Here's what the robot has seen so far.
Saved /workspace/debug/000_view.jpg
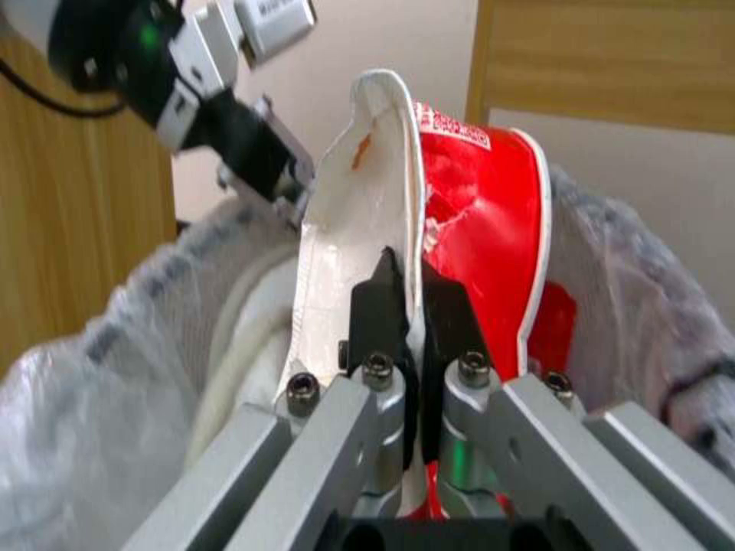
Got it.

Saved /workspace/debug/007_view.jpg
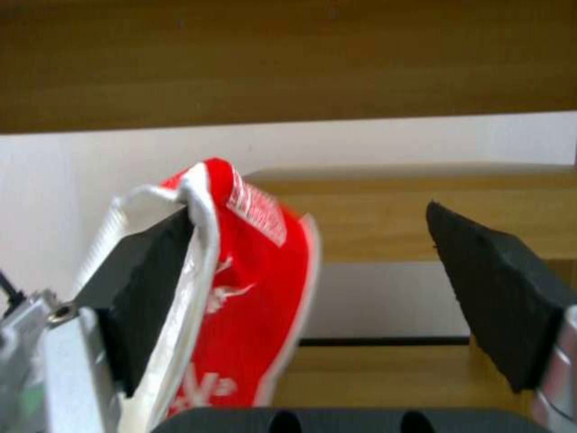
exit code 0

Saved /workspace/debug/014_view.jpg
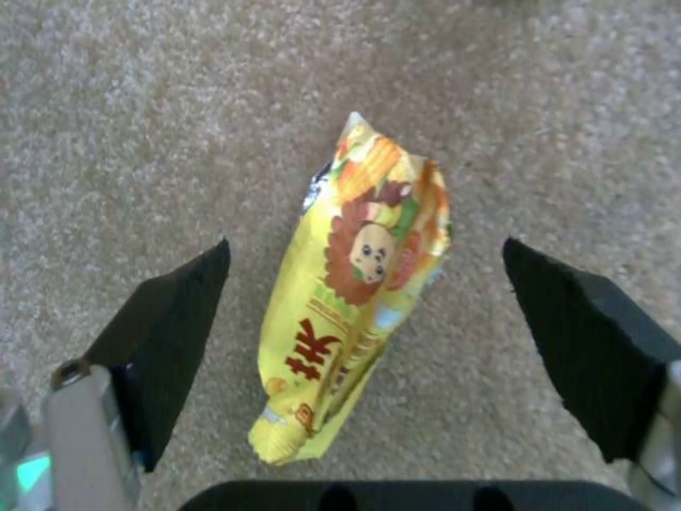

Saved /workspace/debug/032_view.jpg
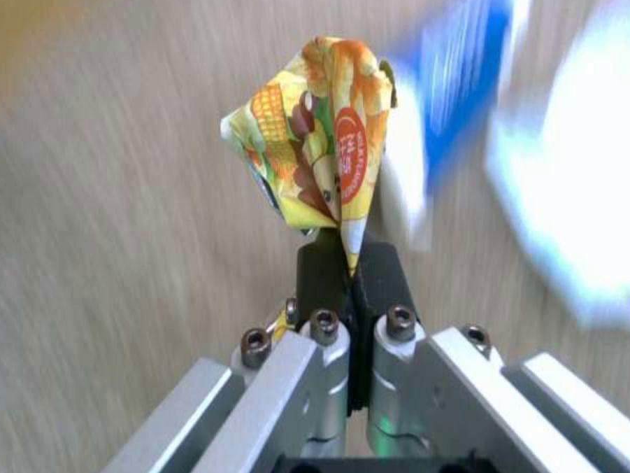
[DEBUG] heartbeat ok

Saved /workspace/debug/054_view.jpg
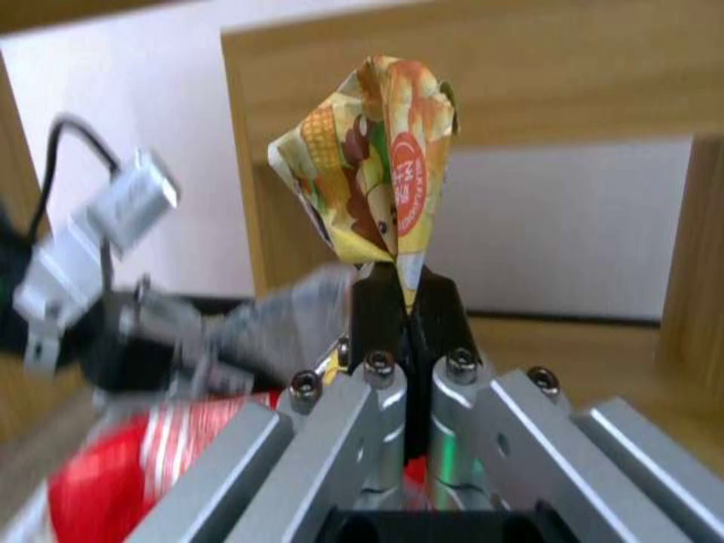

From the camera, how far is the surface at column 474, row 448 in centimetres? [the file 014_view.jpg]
Around 15.6 cm
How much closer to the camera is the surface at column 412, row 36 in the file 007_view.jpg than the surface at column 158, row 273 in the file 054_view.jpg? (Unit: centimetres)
49.1 cm
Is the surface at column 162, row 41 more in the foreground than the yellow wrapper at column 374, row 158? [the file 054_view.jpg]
Nope
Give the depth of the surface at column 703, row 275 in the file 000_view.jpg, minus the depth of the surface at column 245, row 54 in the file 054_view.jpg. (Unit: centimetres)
41.3 cm
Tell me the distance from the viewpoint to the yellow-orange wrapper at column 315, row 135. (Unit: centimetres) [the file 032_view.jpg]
Around 12.5 cm
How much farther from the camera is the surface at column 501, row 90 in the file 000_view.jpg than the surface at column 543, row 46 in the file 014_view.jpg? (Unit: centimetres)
21.9 cm
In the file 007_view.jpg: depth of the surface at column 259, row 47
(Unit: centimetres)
Around 56.4 cm
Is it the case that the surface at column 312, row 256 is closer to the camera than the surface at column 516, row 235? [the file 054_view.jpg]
Yep
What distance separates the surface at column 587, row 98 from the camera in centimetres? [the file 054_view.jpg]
Around 26.8 cm
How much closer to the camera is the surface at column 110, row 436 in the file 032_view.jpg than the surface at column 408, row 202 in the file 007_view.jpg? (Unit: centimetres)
16.5 cm
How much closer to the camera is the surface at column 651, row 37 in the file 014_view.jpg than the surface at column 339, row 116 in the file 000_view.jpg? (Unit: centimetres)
74.7 cm
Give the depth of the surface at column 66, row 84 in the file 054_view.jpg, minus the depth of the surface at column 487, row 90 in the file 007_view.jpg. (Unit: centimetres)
37.0 cm
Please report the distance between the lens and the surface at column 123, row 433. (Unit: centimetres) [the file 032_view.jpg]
Around 22.7 cm
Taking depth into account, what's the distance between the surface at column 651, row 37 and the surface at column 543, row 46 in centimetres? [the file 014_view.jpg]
Around 4.3 cm
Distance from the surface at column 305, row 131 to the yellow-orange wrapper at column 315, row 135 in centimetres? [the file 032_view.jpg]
Around 0.4 cm
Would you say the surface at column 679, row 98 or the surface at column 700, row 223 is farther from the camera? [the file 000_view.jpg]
The surface at column 700, row 223
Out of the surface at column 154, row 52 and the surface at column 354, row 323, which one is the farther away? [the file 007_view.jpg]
The surface at column 354, row 323
